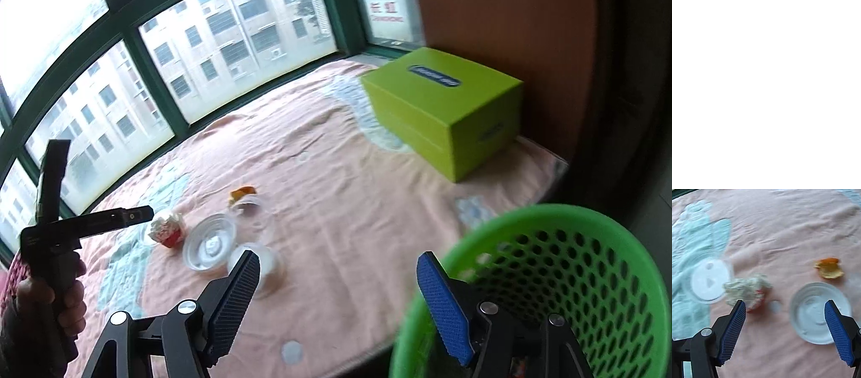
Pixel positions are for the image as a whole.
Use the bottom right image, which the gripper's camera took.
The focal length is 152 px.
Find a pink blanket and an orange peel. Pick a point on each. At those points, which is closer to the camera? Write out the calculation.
Pink blanket: pixel (789, 219), depth ≈ 33.8 cm
Orange peel: pixel (830, 267), depth ≈ 25.6 cm
Depths: 25.6 < 33.8
Closer to the camera: orange peel
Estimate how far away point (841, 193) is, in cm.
45.0
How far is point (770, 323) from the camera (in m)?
0.211
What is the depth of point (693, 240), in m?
0.287
